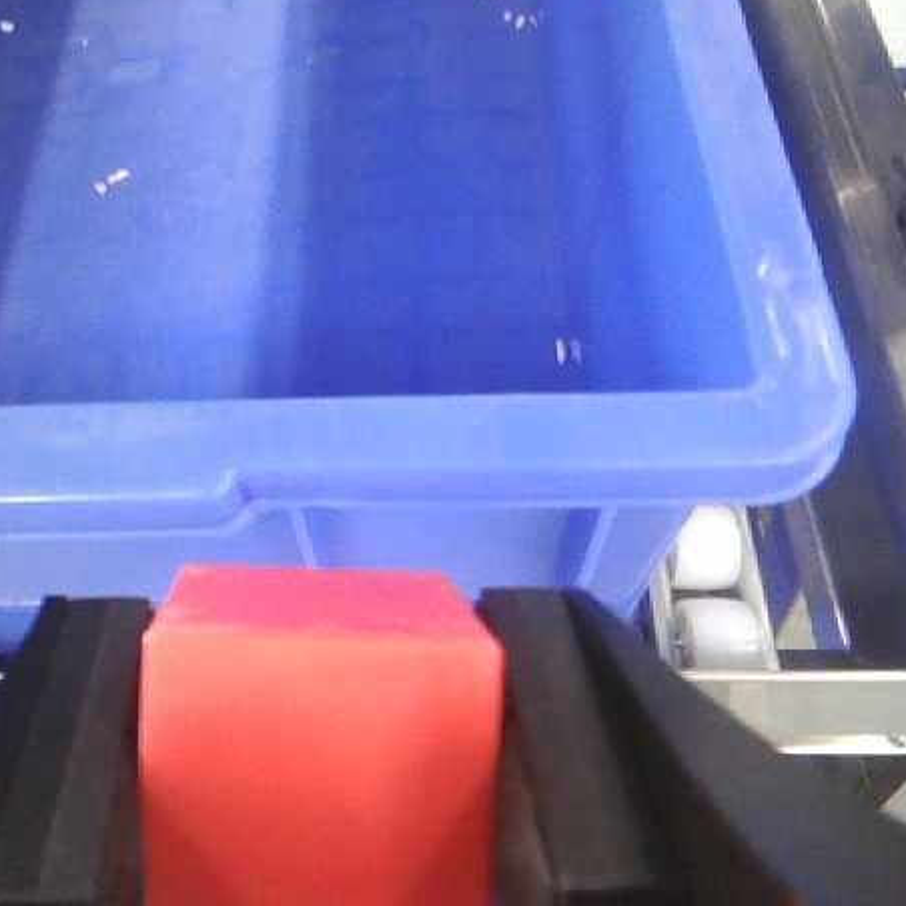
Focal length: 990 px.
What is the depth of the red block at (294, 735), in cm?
9.3
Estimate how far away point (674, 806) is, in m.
0.075
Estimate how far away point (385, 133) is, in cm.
47.5
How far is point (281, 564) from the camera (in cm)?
25.6
